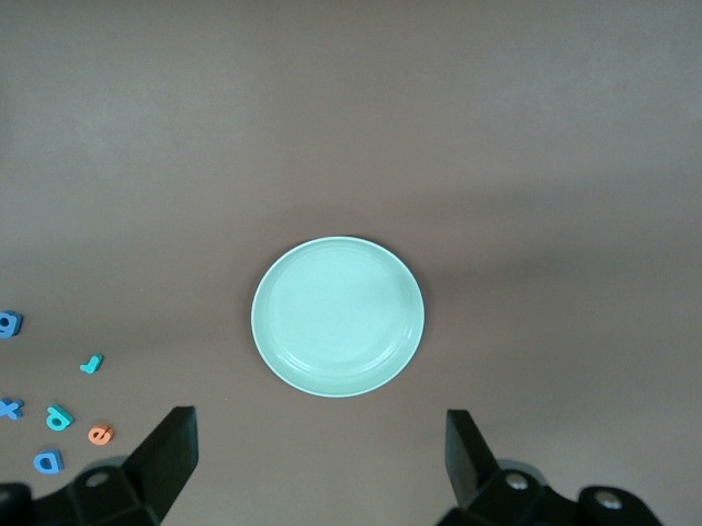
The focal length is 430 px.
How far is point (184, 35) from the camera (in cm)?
42.2
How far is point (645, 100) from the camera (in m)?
0.46
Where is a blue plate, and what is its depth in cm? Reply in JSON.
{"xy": [337, 312], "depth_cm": 50.6}
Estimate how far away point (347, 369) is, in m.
0.52
